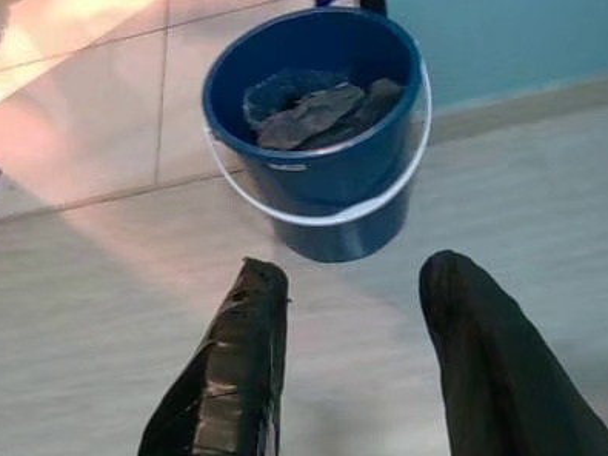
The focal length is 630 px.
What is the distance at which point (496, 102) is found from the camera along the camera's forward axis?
1016 millimetres

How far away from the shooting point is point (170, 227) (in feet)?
3.577

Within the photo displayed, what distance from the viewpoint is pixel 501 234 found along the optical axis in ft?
3.106

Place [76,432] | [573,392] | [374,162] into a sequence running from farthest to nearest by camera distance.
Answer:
[76,432] → [374,162] → [573,392]

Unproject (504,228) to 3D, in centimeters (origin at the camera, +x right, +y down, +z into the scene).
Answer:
(30.0, 0.1, 95.1)

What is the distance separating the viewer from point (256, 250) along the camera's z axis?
1.021 metres

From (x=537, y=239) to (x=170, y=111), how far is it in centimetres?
75.1

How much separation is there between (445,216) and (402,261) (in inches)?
4.16

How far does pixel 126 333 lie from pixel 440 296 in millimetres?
946

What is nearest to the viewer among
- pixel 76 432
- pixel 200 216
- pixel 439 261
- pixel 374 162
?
pixel 439 261

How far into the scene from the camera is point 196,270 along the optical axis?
1022 mm

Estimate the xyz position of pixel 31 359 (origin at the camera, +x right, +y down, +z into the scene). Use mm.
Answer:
(-429, 208, 986)

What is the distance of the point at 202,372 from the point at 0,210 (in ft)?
4.165

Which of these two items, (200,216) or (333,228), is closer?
(333,228)

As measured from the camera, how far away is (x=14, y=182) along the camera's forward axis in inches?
48.88

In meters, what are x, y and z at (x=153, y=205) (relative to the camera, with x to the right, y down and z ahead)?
(-0.270, -0.040, 1.129)

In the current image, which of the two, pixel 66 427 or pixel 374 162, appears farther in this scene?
pixel 66 427

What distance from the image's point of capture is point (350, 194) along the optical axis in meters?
0.830

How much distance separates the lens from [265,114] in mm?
899

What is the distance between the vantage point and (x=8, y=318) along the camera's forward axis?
3.422 feet

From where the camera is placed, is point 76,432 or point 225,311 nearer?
point 225,311

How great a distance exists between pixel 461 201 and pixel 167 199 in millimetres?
512

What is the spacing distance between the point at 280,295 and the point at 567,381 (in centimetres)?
4.1
